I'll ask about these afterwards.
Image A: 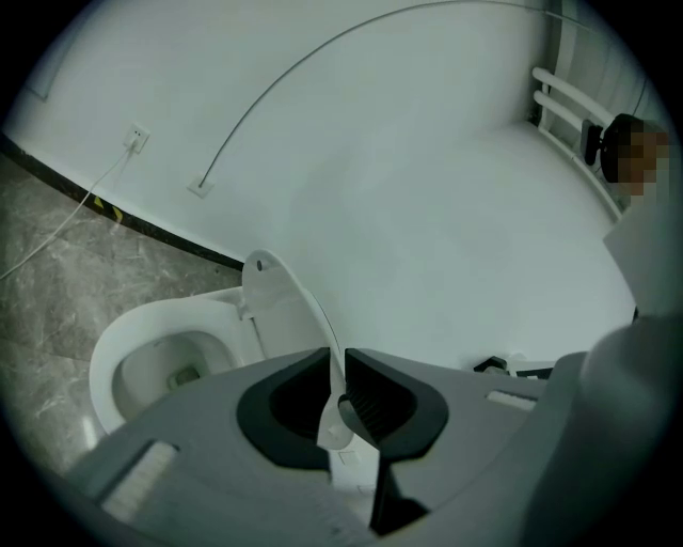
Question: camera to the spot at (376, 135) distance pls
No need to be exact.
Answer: about 0.65 metres

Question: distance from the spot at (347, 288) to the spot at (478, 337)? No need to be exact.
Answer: about 0.63 metres

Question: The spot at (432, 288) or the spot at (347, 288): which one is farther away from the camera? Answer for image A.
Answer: the spot at (347, 288)

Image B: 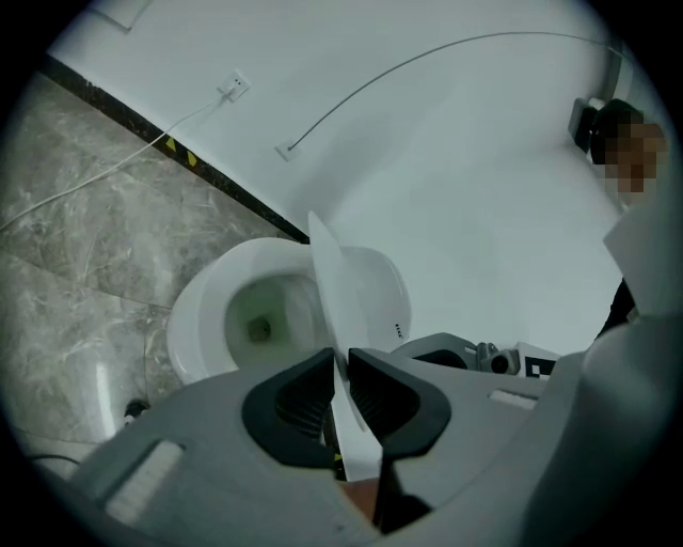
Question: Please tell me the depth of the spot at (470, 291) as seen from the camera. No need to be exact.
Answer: about 0.67 metres

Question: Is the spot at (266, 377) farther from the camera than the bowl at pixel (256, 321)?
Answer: no

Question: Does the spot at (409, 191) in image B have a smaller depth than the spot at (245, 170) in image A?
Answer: no

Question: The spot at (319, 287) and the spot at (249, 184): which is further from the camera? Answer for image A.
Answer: the spot at (319, 287)

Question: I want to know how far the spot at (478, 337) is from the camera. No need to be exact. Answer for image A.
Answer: about 0.52 metres

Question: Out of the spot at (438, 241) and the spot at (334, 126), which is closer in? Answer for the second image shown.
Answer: the spot at (334, 126)

